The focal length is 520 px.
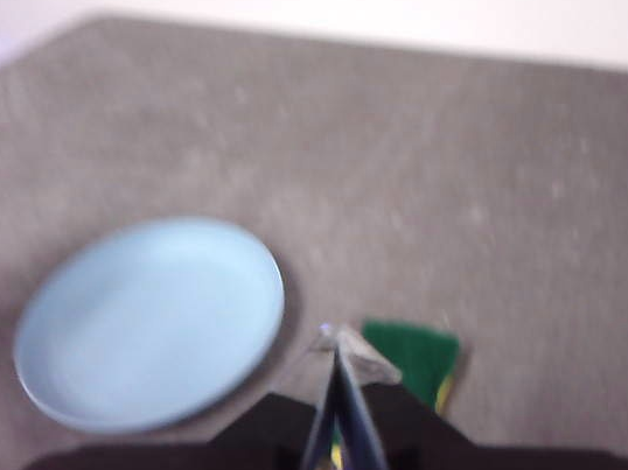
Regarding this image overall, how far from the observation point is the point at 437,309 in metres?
0.415

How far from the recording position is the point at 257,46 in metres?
0.806

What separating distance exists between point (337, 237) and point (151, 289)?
0.557 ft

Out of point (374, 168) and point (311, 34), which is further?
point (311, 34)

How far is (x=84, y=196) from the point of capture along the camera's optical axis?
569 mm

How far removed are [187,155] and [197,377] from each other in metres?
0.296

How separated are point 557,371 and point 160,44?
739 mm

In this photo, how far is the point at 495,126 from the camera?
587 millimetres

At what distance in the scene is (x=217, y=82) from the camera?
72.7cm

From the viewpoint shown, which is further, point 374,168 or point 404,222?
point 374,168

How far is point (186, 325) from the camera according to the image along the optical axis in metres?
0.426

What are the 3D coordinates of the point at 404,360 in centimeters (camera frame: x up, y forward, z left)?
(-8.4, 34.7, -6.0)

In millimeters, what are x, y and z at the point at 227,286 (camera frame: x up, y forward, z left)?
(-44, 450, 74)

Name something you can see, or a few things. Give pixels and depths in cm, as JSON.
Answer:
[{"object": "cloth", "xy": [416, 355], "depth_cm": 34.9}, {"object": "plate", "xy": [147, 320], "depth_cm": 43.4}]

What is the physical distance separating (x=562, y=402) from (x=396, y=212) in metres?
0.222

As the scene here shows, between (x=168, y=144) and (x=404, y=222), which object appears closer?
(x=404, y=222)

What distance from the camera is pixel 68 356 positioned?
41.5 centimetres

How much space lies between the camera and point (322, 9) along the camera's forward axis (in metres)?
0.796
